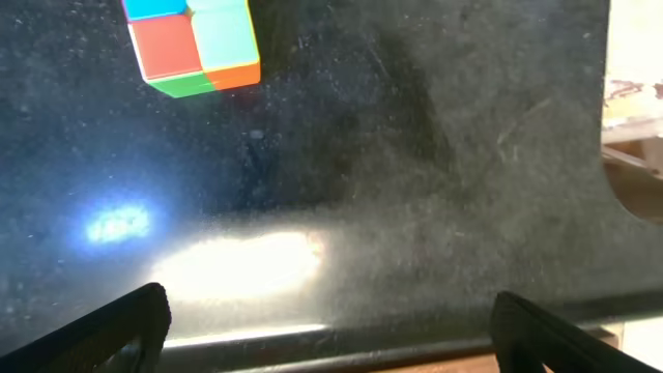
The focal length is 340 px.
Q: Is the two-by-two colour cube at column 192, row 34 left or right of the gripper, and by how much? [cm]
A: left: 5.9
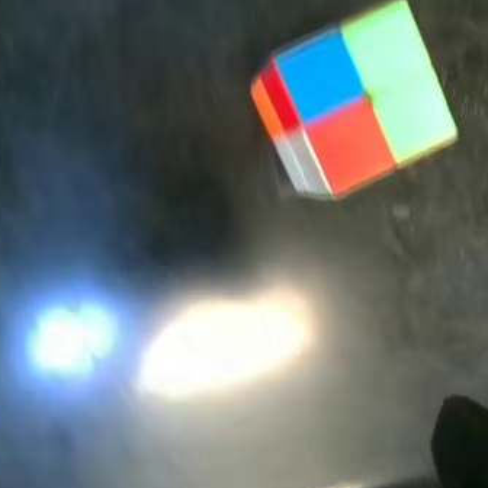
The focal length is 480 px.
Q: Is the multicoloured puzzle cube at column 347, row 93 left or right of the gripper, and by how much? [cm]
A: right: 4.5
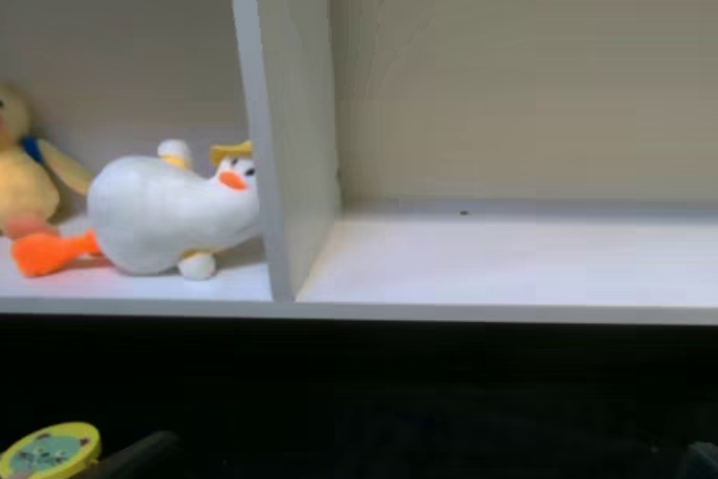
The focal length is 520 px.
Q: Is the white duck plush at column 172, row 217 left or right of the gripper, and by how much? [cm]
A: left: 15.7
